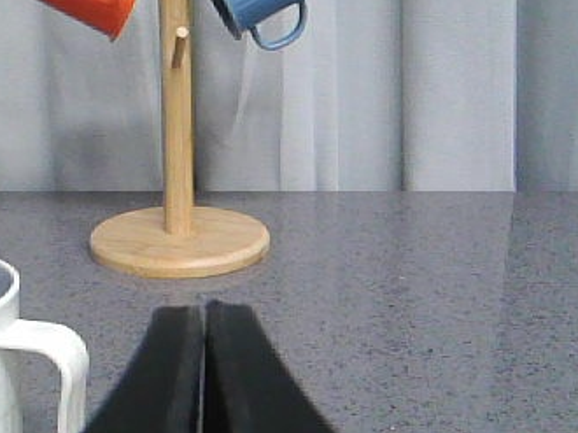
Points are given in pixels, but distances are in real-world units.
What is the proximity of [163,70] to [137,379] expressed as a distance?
1.732 feet

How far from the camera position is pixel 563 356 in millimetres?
492

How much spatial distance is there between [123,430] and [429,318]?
18.43 inches

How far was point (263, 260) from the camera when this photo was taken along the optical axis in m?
0.622

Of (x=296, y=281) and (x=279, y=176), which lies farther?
(x=279, y=176)

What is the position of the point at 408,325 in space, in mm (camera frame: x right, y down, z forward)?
(70, 63, 525)

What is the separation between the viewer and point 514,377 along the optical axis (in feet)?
1.535

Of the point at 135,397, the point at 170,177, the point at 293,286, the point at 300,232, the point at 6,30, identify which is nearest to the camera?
the point at 135,397

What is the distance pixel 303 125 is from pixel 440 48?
0.446 ft

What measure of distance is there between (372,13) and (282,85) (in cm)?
10.2

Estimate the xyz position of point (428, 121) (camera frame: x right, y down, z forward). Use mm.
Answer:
(124, -85, 785)

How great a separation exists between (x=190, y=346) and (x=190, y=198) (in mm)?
548

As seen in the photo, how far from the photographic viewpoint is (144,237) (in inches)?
25.07

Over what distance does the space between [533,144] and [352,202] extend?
0.582 feet

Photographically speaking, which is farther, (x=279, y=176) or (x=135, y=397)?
(x=279, y=176)

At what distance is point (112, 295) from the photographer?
0.553m

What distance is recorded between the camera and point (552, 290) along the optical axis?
0.585 meters

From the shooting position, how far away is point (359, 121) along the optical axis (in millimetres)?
803

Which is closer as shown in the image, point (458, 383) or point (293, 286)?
point (458, 383)

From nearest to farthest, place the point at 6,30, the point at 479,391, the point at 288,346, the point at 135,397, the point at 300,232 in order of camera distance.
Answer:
the point at 135,397
the point at 479,391
the point at 288,346
the point at 300,232
the point at 6,30

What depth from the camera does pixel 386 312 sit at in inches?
21.28

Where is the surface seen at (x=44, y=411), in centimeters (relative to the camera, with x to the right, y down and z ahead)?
(-11.6, 9.3, 40.9)

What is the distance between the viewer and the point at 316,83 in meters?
0.779
